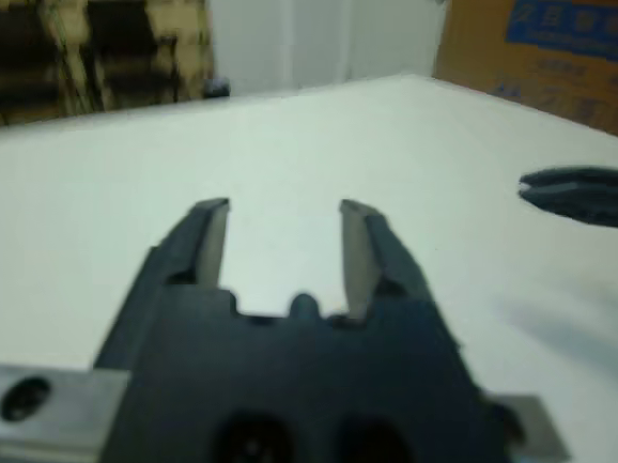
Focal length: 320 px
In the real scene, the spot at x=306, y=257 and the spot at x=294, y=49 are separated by 2453 mm, point to point.
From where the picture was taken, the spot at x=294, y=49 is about 2331 mm away.
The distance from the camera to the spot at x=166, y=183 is 393 mm.
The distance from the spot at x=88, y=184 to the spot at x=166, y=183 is 98 mm.
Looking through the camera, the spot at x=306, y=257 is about 292 mm away.
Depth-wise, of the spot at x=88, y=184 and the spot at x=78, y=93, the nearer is the spot at x=88, y=184.
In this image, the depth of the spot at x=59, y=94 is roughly 1754 mm.
